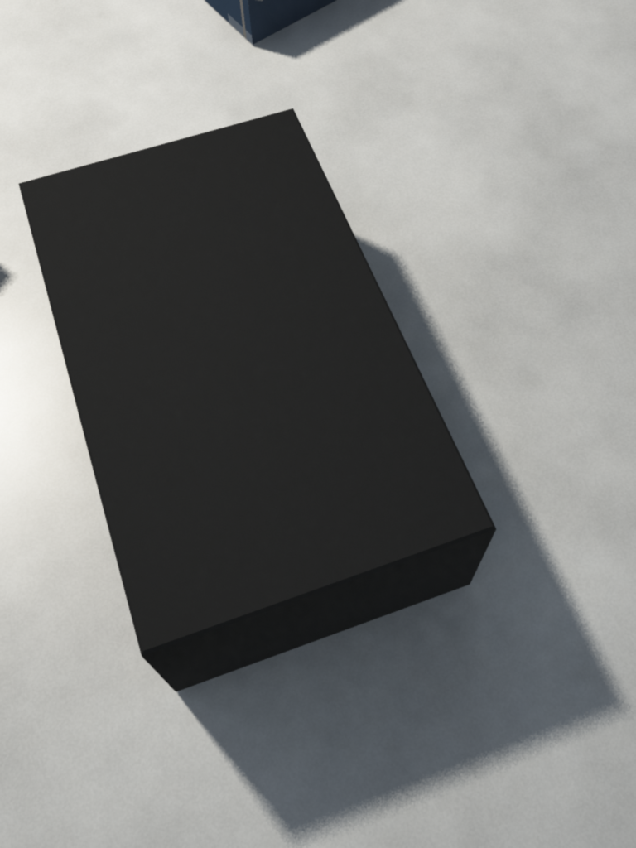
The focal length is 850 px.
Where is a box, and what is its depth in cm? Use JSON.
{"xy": [247, 401], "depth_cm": 22.8}
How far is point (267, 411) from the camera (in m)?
0.227
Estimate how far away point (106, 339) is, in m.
0.238
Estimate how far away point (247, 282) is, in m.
0.246
